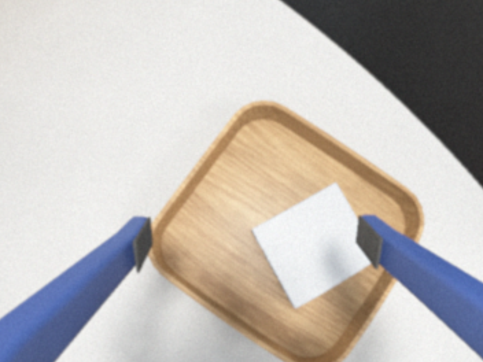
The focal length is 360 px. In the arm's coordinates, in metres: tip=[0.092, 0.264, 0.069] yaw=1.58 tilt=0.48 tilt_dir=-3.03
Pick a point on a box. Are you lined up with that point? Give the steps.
Box: pixel (312, 246)
Spot straight below the gripper: (253, 245)
Error right in the picture ~ 0.042 m
Error up in the picture ~ -0.002 m
Picture right, in the arm's axes = (cos(yaw), sin(yaw)) = (cos(1.58), sin(1.58)) = (-0.009, 1.000)
Picture up, in the arm's axes = (-sin(yaw), cos(yaw)) = (-1.000, -0.009)
Move = error right * picture right + error up * picture up = 0.042 * (-0.009, 1.000) + (-0.002) * (-1.000, -0.009) = (0.002, 0.042) m
Target = tip + move = (0.092, 0.264) + (0.002, 0.042) = (0.094, 0.306) m
Distance to move = sqrt(0.002**2 + 0.042**2) = 0.042 m
Lined up (within 0.02 m)? 0.042 >= 0.02, so no
